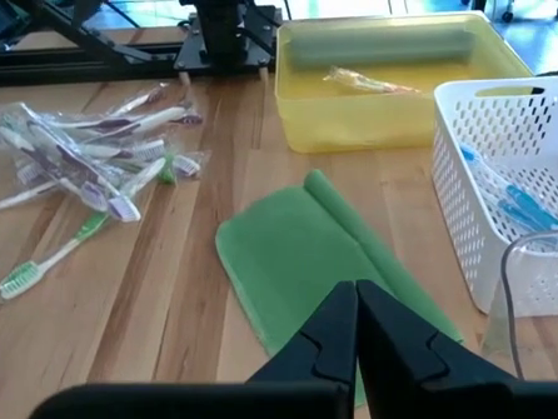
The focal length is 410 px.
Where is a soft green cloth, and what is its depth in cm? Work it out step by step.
Pixel: (298, 244)
Endpoints: (265, 346), (385, 245)
Apparent size = sqrt((385 - 265)^2 + (346 - 245)^2) = 157 px
Physical size ≈ 11.7 cm
Distance = focal length * physical size / apparent size = 410 * 11.7 / 157 = 30.6 cm
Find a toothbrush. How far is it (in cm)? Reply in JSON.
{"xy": [29, 273], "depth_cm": 31.4}
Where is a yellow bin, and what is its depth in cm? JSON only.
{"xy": [415, 51], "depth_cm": 52.6}
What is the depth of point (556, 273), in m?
0.23
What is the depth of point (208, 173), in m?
0.41
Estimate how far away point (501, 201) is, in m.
0.34
